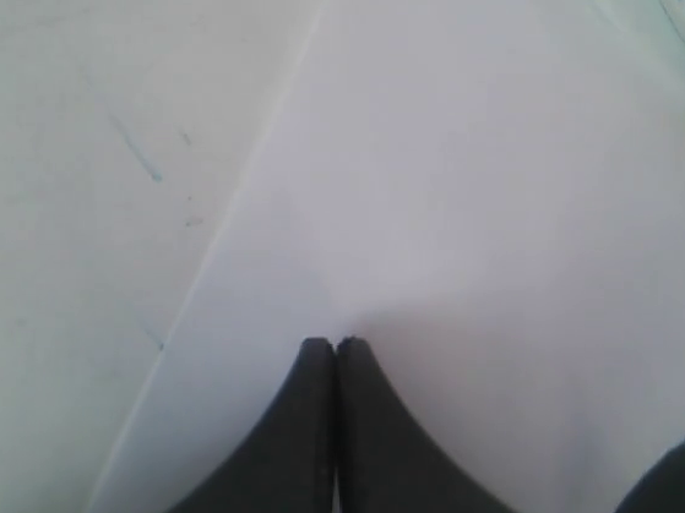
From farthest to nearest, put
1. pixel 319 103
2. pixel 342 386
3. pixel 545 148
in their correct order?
1. pixel 545 148
2. pixel 319 103
3. pixel 342 386

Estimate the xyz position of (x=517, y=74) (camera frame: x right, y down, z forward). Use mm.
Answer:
(56, -58, 191)

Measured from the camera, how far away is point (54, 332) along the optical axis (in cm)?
10.7

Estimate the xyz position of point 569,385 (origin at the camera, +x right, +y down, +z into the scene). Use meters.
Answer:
(0.057, 0.032, 0.157)

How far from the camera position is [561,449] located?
0.149m

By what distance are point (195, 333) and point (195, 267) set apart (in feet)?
0.044

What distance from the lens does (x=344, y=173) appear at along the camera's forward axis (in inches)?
5.82

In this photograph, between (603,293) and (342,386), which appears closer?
(342,386)

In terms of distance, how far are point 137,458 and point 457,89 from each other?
5.09 inches

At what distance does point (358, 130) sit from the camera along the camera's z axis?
154 millimetres

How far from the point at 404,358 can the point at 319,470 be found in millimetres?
66

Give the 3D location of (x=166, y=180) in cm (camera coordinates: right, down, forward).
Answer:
(-3.7, -1.6, 12.6)

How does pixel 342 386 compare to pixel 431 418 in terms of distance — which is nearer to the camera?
pixel 342 386

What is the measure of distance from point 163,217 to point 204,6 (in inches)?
2.27

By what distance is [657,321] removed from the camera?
0.181 metres

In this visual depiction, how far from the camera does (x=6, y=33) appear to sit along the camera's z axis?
12.0 cm

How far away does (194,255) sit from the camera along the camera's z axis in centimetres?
12.3

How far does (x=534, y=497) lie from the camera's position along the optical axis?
14.2 centimetres

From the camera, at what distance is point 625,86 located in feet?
0.708

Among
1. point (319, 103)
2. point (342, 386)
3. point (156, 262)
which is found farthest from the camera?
point (319, 103)

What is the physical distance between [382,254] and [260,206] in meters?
0.032

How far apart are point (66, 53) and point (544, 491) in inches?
5.63

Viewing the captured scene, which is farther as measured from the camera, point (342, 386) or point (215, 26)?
point (215, 26)
